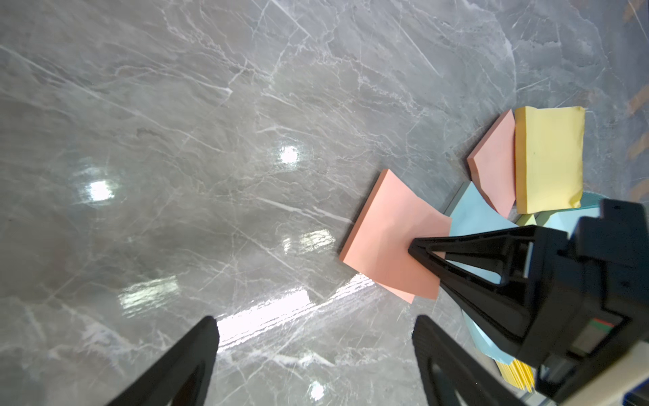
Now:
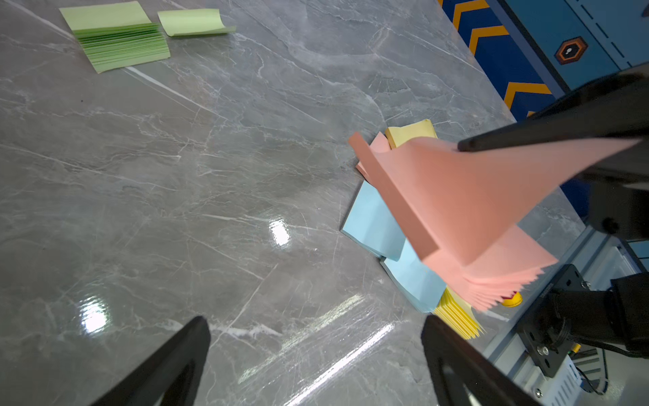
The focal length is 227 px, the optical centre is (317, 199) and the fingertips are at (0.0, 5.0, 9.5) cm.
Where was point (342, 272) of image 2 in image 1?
[413, 298]
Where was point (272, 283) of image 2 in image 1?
[334, 304]
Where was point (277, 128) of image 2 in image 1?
[378, 71]
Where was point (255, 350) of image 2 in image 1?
[302, 381]
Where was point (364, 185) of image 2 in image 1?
[470, 189]
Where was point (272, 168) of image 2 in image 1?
[360, 140]
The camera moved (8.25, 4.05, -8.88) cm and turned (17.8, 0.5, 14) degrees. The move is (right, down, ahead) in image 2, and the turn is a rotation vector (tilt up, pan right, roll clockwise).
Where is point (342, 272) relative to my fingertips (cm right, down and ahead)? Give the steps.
Match in image 1: (413, 298)
Lens distortion: small
Without the rotation = (413, 298) rotated by (-17.8, -0.5, -14) degrees = (464, 363)
Shift in x = 464 - 342 = 122 px
Pixels from centre = 464 - 317 = 147 px
Depth = (focal length × move right - pixels from centre × move ahead) / shift = (227 × 8.25 - 147 × (-8.88)) / 122 = (1872.75 - (-1305.36)) / 122 = 3178.11 / 122 = 26.1 cm
Right of the camera ≈ 2.9 cm
Down from the camera ≈ 7.9 cm
From the fingertips = (right, down, depth) - fingertips = (2.9, 7.9, 26.1) - (0.0, 5.0, 9.5) = (2.9, 2.9, 16.6) cm
Between the fingers? no
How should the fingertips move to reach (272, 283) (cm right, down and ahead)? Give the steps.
Match in image 1: (334, 304)
Lens distortion: small
Without the rotation = (334, 304) rotated by (-17.8, -0.5, -14) degrees = (376, 397)
Shift in y = 397 - 283 = 114 px
Pixels from centre = 397 - 199 = 198 px
Depth = (focal length × move down - pixels from centre × move ahead) / shift = (227 × 4.05 - 198 × (-8.88)) / 114 = (919.35 - (-1758.24)) / 114 = 2677.59 / 114 = 23.5 cm
Right of the camera ≈ -4.6 cm
Down from the camera ≈ 8.1 cm
From the fingertips = (right, down, depth) - fingertips = (-4.6, 8.1, 23.5) - (0.0, 5.0, 9.5) = (-4.6, 3.1, 14.0) cm
Between the fingers? no
